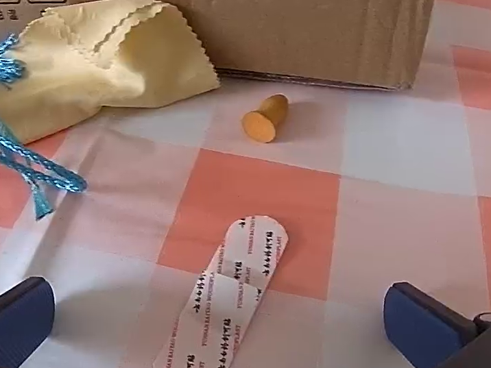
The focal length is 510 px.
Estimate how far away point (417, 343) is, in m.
0.109
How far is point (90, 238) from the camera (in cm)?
16.8
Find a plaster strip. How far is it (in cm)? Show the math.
Position in the image: (221, 308)
Opposite edges: (192, 291), (251, 320)
Size in pixels = sqrt((251 - 192)^2 + (320 - 291)^2) = 66 px
Physical size ≈ 2.0 cm
Distance = focal length * physical size / size in pixels = 510 * 2.0 / 66 = 15.5 cm
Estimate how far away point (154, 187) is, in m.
0.185
